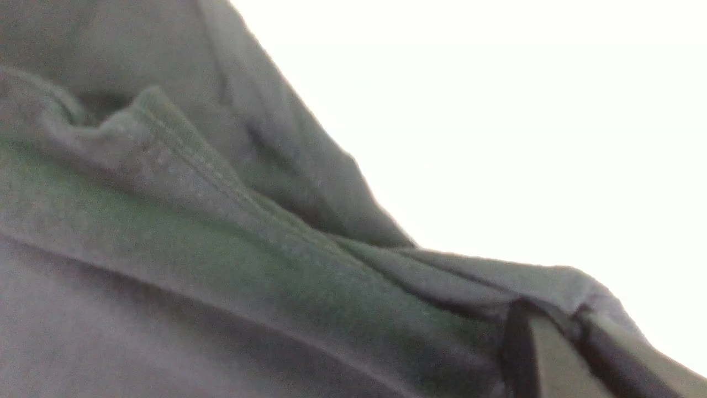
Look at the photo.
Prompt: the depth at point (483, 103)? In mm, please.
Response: 187 mm, roughly.

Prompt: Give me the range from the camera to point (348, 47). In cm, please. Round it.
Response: Depth: 18 cm.

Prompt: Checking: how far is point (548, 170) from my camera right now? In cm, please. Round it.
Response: Maybe 19 cm.

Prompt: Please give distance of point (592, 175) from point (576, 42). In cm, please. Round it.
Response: roughly 5 cm

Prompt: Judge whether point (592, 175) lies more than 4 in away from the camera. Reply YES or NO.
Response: YES

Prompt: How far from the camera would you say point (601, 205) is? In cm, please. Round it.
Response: About 19 cm.

